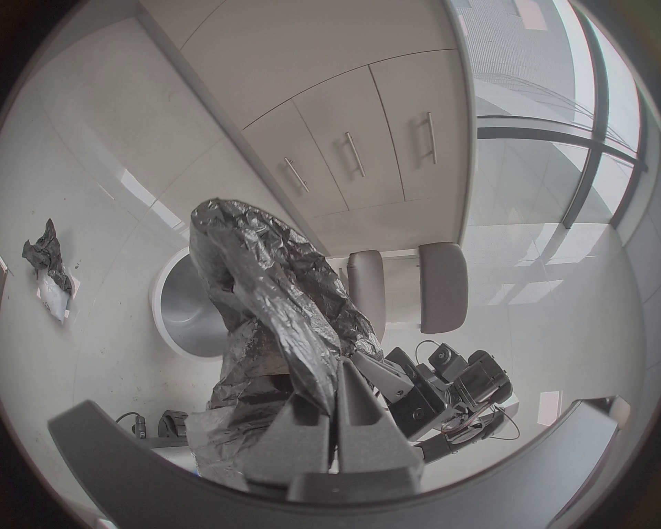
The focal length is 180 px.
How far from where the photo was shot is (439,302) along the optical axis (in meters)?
0.662

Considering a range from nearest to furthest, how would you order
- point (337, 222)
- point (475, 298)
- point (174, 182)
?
point (174, 182) → point (337, 222) → point (475, 298)

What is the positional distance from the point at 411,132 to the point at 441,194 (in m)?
0.246

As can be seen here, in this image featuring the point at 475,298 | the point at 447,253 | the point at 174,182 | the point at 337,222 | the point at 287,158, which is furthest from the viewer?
the point at 475,298

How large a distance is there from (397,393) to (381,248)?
79.0cm

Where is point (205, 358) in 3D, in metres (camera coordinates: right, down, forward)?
(-0.228, 0.171, 0.260)

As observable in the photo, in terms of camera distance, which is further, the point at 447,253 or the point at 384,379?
the point at 447,253

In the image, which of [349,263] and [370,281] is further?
[370,281]

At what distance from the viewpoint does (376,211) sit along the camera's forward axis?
26.86 inches

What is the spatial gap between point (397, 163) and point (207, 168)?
626 mm

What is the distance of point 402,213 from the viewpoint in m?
0.654

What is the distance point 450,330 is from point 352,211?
2.163 ft

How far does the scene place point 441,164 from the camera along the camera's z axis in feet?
1.453

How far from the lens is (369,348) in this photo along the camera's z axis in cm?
15.2

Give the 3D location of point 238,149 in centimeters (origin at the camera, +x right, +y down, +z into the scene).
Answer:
(-37.1, -46.6, 59.2)

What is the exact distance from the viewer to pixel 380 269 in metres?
0.689

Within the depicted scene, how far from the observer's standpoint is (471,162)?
1.283ft

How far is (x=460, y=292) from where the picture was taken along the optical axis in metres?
0.628

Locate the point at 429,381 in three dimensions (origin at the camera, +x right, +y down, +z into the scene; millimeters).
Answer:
(99, 116, 144)

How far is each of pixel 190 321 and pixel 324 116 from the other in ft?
2.298

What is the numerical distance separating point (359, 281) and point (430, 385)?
0.306 m

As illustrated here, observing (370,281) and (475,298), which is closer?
(370,281)

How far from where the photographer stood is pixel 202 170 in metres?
0.473
